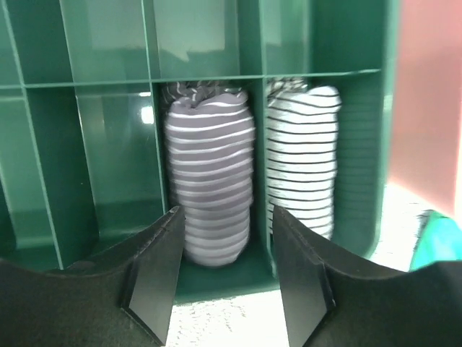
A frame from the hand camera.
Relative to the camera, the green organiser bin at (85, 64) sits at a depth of nineteen centimetres.
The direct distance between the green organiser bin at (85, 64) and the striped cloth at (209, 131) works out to eleven centimetres.
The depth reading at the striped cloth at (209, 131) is fifteen centimetres.
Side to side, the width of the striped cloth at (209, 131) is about five centimetres.
